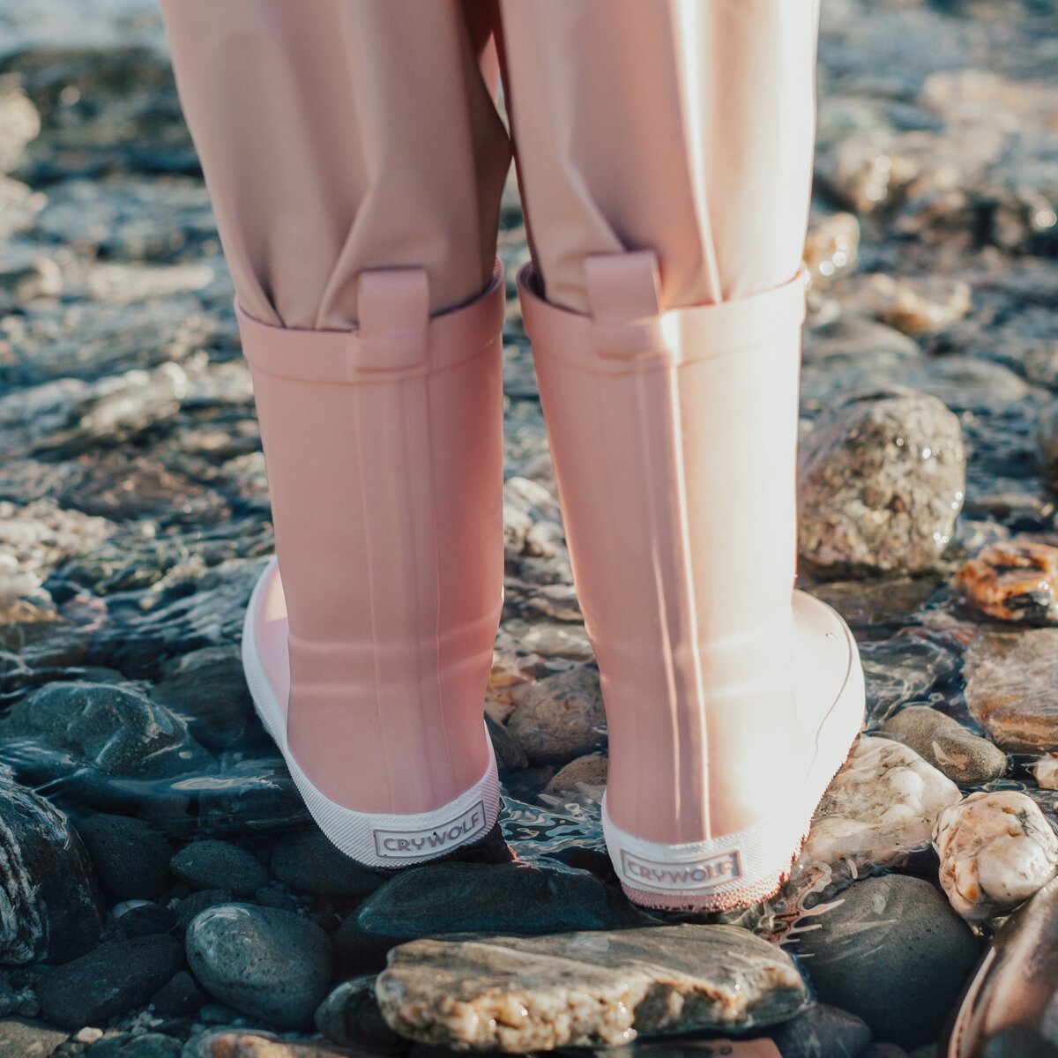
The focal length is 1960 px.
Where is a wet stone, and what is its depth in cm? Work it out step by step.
Location: (480, 905)
Edges: (343, 924), (620, 894)
Size in pixels = sqrt((620 - 343)^2 + (924 - 894)^2) = 279 px
True size: about 9.3 cm
Distance = focal length * true size / size in pixels = 1960 * 9.3 / 279 = 65.3 cm
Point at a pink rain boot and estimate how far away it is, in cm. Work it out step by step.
Location: (693, 578)
Edges: (645, 250), (741, 901)
Size in pixels = sqrt((741 - 645)^2 + (901 - 250)^2) = 658 px
True size: about 20.6 cm
Distance = focal length * true size / size in pixels = 1960 * 20.6 / 658 = 61.4 cm
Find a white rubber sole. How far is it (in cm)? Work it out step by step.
Location: (773, 836)
Edges: (672, 909), (856, 649)
Size in pixels = sqrt((856 - 672)^2 + (909 - 649)^2) = 319 px
True size: about 10.5 cm
Distance = focal length * true size / size in pixels = 1960 * 10.5 / 319 = 64.5 cm
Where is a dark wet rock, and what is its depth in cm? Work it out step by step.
Location: (584, 987)
Edges: (377, 996), (800, 978)
Size in pixels = sqrt((800 - 377)^2 + (996 - 978)^2) = 423 px
True size: about 13.0 cm
Distance = focal length * true size / size in pixels = 1960 * 13.0 / 423 = 60.2 cm
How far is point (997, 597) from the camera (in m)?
0.824
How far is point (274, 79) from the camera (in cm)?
56.9
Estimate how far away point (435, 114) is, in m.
0.573
